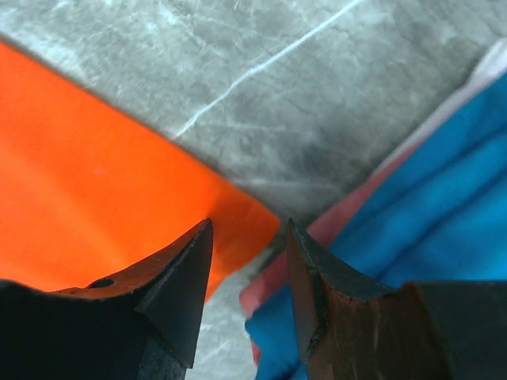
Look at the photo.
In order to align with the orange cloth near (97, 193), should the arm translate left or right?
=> Aligning the TCP with the orange cloth near (97, 193) requires a shift to the left.
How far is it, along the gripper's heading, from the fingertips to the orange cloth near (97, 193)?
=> The forward distance from the fingertips along the tool axis to the orange cloth near (97, 193) is 1.0 cm.
